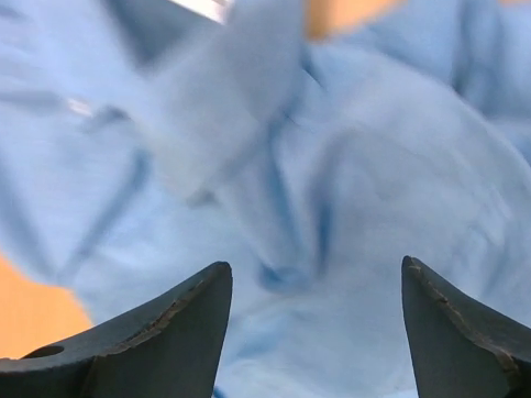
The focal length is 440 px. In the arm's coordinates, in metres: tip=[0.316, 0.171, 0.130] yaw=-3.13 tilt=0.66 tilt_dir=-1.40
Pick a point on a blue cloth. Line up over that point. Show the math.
Blue cloth: at (104, 185)
Spot straight below the gripper: (335, 227)
Error right in the image ~ -0.114 m
Error up in the image ~ 0.019 m
Image right, in the arm's axes = (cos(yaw), sin(yaw)) = (cos(-3.13), sin(-3.13)) = (-1.000, -0.012)
Image up, in the arm's axes = (-sin(yaw), cos(yaw)) = (0.012, -1.000)
Move = error right * image right + error up * image up = -0.114 * (-1.000, -0.012) + 0.019 * (0.012, -1.000) = (0.114, -0.018) m
New position = tip + move = (0.316, 0.171) + (0.114, -0.018) = (0.430, 0.153) m
Length of the move = sqrt(0.114**2 + (-0.018)**2) = 0.115 m
Lined up already (within 0.02 m)? 0.115 >= 0.02, so no
